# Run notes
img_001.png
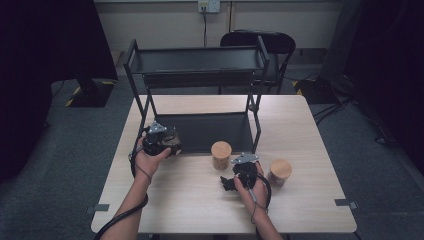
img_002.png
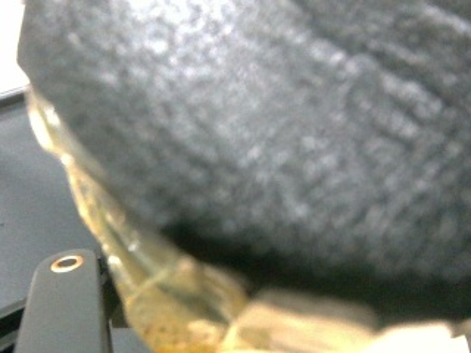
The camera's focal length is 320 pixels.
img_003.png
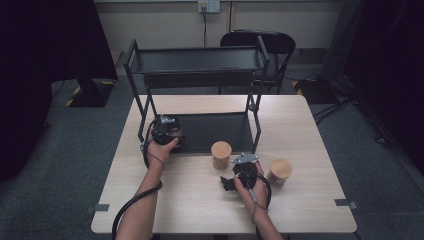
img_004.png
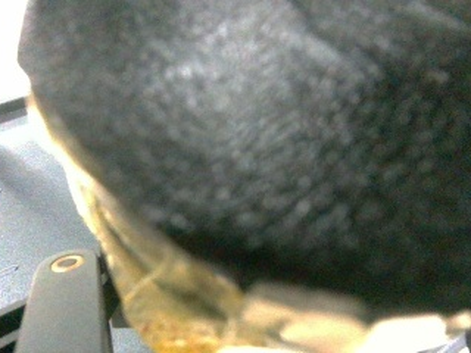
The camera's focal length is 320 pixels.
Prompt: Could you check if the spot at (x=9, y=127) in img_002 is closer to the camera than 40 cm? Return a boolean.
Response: true

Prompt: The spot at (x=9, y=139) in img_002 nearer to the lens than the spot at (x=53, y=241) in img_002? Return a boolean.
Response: false

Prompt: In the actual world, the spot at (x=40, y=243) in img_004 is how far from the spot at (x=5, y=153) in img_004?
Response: 5.5 cm

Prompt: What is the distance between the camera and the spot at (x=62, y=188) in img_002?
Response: 17.9 cm

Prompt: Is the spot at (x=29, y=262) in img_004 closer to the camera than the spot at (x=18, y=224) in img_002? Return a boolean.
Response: true

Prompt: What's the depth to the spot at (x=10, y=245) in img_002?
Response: 16.0 cm

